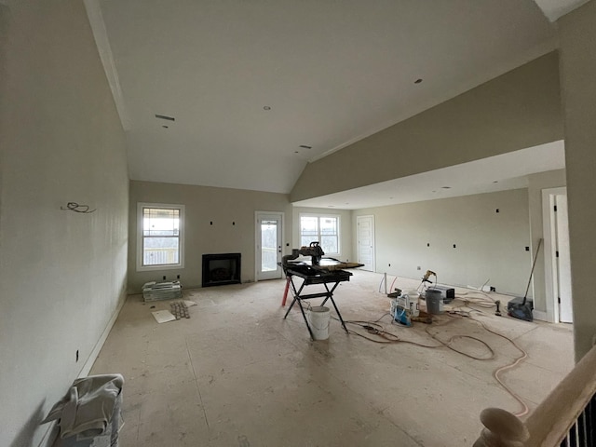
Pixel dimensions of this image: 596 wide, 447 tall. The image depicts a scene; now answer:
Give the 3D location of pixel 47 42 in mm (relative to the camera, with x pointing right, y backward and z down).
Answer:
(-1556, -1424, -1123)

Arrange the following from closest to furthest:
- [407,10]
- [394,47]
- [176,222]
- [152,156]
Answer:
1. [407,10]
2. [394,47]
3. [152,156]
4. [176,222]

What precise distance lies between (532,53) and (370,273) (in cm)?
681

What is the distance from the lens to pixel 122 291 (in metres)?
4.63

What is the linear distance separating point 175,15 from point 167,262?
5244 millimetres

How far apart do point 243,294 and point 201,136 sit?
359cm

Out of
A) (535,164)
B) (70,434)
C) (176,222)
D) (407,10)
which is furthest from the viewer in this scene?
(176,222)

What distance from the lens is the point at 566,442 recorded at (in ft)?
2.26

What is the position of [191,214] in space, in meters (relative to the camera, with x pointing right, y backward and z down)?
(-2.85, -6.13, -0.24)

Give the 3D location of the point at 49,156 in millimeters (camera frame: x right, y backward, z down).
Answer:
(-1604, -1484, -430)

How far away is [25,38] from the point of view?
120 cm

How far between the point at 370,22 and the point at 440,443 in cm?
336

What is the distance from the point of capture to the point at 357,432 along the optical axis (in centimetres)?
167

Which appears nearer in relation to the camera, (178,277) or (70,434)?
(70,434)

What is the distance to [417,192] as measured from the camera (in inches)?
217

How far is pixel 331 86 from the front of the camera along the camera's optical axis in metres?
2.96

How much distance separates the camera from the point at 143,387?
2156 millimetres

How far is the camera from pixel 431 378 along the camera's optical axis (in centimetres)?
229

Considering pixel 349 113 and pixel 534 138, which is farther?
pixel 349 113

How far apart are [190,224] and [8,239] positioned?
5.22 m

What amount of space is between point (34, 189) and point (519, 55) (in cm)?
432

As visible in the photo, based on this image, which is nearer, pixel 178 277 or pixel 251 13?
pixel 251 13

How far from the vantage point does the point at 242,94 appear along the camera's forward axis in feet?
10.4
